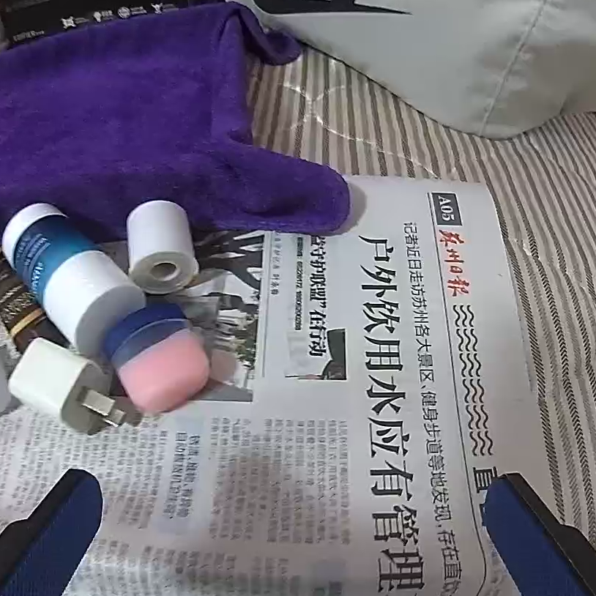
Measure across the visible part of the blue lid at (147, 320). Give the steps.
Real span ~ 3.3 cm
Edge pixels: (102, 344), (178, 305)
Apparent span = sqrt((178 - 102)**2 + (344 - 305)**2) = 85 px
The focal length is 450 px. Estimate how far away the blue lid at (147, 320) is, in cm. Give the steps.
Distance from the camera = focal length * real span / apparent span = 450 * 3.3 / 85 = 17.5 cm
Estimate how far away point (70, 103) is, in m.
0.263
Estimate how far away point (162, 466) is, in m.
0.157
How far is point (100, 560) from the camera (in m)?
0.133
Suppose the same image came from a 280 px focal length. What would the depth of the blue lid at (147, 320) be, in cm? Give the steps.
Distance from the camera = focal length * real span / apparent span = 280 * 3.3 / 85 = 10.9 cm
